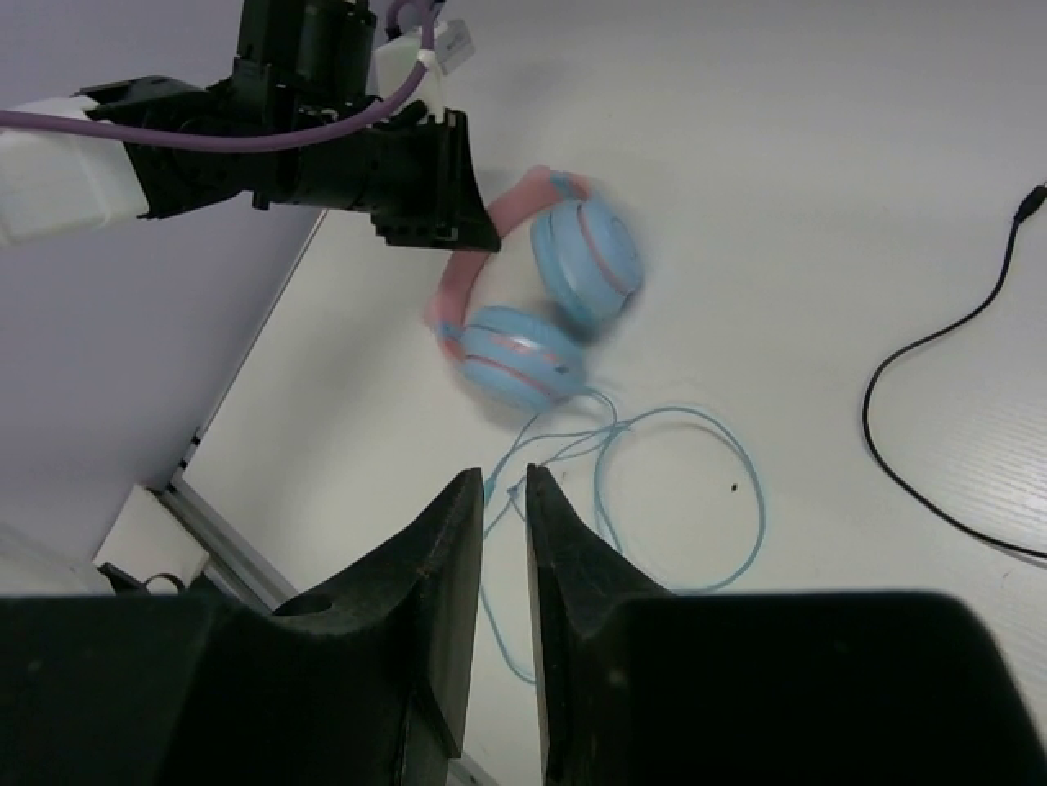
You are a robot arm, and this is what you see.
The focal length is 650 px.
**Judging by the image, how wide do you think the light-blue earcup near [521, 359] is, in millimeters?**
The light-blue earcup near [521, 359]: about 62 millimeters.

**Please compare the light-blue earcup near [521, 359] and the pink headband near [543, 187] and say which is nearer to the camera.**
The light-blue earcup, I think.

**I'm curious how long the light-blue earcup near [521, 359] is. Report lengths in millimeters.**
Somewhere around 93 millimeters.

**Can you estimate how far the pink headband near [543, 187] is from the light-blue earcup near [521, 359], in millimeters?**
I'd say 182 millimeters.

